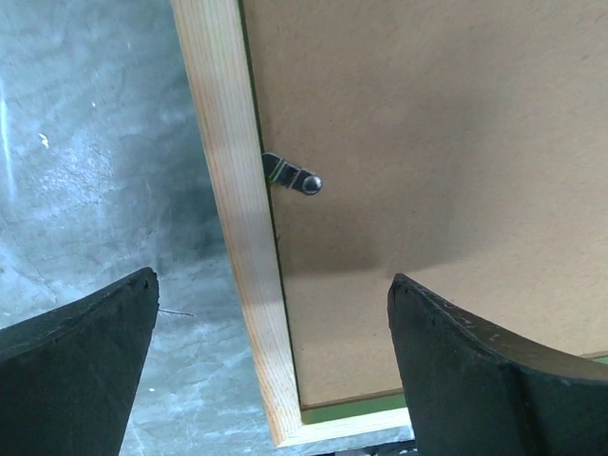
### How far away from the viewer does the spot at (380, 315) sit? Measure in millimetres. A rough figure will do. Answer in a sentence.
Relative to the camera, the spot at (380, 315) sits at a depth of 176 mm.

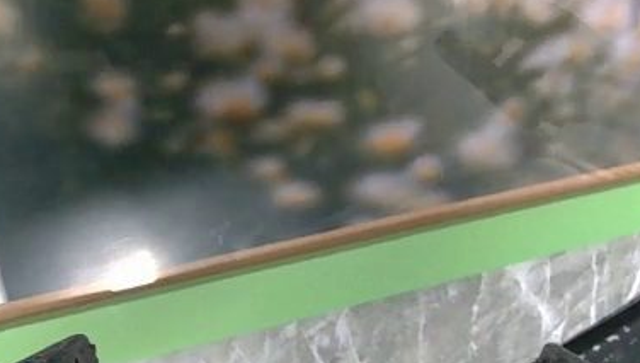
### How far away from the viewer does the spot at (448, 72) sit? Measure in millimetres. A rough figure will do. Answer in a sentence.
Relative to the camera, the spot at (448, 72) sits at a depth of 258 mm.

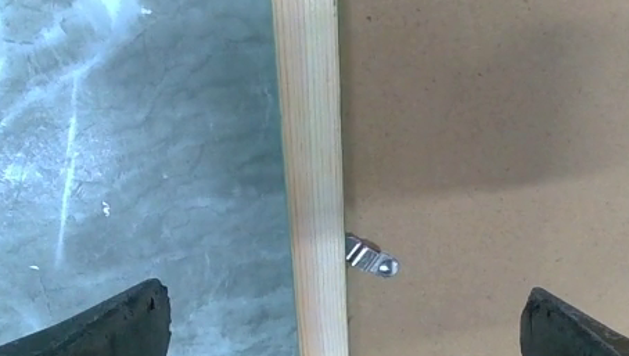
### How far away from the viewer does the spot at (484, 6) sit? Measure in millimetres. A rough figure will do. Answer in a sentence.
Relative to the camera, the spot at (484, 6) sits at a depth of 165 mm.

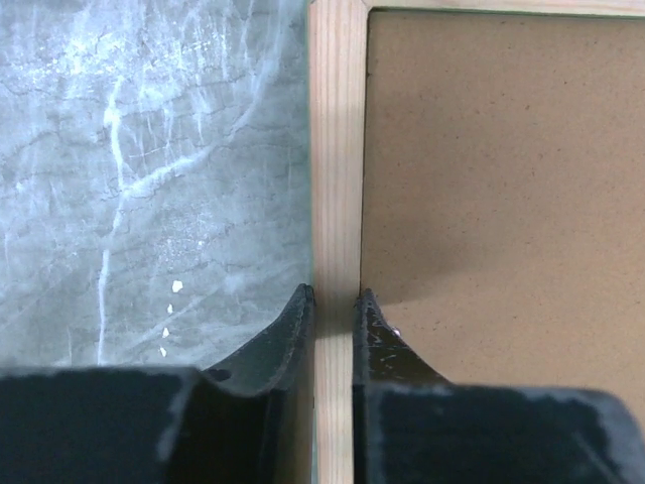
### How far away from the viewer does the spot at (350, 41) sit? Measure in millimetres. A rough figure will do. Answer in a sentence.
Relative to the camera, the spot at (350, 41) sits at a depth of 119 mm.

